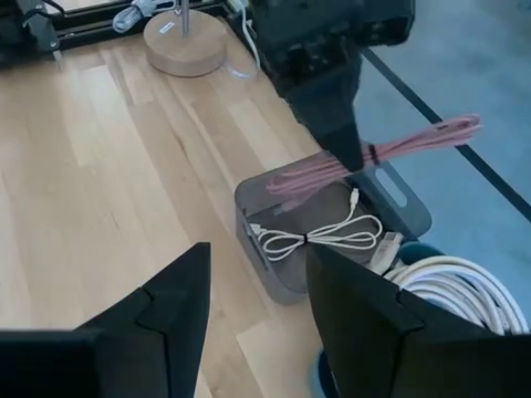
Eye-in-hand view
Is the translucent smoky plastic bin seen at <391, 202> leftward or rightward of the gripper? Right.
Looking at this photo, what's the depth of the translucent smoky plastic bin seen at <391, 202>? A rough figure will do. 17 inches.
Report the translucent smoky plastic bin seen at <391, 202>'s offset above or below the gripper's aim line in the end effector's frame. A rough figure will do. 4 inches down.
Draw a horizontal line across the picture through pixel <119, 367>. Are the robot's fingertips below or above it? Above.
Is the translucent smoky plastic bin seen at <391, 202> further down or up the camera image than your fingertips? Up.
